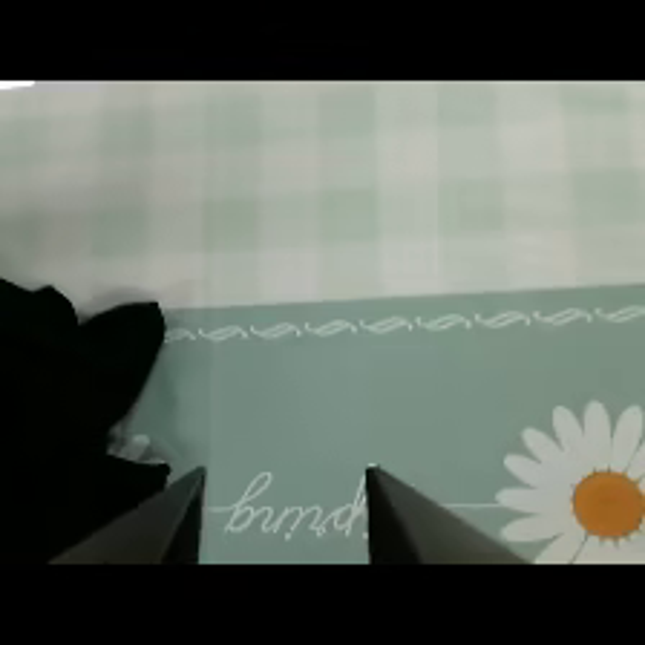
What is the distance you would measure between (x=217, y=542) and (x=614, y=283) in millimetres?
289

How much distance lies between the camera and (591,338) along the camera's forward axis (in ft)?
1.299

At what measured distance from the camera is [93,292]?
1.504ft

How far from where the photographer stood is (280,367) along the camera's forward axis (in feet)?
1.393

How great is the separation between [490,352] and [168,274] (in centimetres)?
21.8

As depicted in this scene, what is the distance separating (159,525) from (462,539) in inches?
2.61

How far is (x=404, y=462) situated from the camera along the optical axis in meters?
0.400

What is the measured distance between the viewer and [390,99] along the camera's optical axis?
45.3 centimetres

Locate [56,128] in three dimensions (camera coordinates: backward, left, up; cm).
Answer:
(-49.3, 16.7, 17.2)

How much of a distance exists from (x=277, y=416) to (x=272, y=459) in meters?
0.027

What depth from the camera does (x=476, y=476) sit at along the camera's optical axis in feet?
1.282

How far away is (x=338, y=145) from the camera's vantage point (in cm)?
45.2

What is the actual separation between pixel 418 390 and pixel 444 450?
4.0 cm

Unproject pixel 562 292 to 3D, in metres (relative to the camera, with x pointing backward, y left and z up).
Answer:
(-0.405, -0.173, 0.041)

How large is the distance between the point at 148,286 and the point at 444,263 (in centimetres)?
19.8

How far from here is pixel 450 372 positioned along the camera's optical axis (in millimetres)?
406

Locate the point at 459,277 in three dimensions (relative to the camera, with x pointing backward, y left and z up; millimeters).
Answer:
(-419, -114, 51)

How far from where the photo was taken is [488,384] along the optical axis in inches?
15.78
